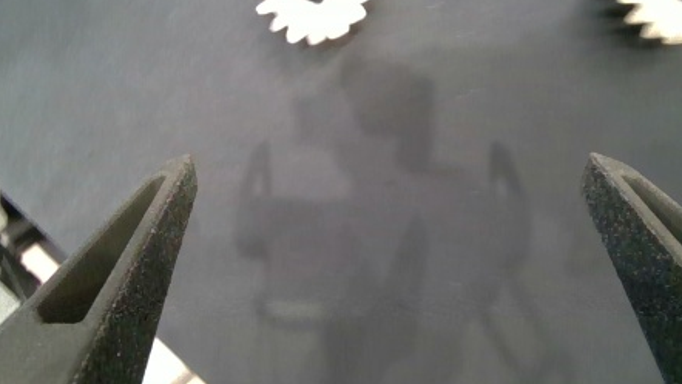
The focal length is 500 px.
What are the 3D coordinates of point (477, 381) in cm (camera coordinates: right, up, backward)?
(6.6, -9.1, -24.0)

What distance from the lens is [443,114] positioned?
215 millimetres

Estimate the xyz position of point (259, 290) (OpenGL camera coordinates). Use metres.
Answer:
(-0.039, -0.047, -0.239)

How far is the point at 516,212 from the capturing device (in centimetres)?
22.1

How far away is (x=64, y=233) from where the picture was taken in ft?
0.79

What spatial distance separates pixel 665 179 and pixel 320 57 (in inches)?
6.20

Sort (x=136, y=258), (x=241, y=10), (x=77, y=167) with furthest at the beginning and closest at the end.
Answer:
(x=77, y=167) > (x=241, y=10) > (x=136, y=258)

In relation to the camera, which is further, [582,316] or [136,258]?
[582,316]

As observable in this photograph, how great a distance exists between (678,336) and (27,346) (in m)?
0.10

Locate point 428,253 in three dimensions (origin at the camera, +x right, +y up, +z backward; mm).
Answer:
(40, -28, -229)

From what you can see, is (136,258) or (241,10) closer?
(136,258)

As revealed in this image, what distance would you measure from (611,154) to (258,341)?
183 millimetres

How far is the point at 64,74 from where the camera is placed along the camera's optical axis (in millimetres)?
225

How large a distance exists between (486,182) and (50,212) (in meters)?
0.20

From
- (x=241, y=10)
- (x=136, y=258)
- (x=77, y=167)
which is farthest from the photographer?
(x=77, y=167)

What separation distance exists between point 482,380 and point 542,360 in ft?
0.10

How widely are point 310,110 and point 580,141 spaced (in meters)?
0.12

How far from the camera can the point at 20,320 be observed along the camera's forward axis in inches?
2.98

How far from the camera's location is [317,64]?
0.706 ft

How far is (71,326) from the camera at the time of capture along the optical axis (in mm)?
75

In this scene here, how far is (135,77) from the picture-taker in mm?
223

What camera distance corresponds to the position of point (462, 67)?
0.691ft
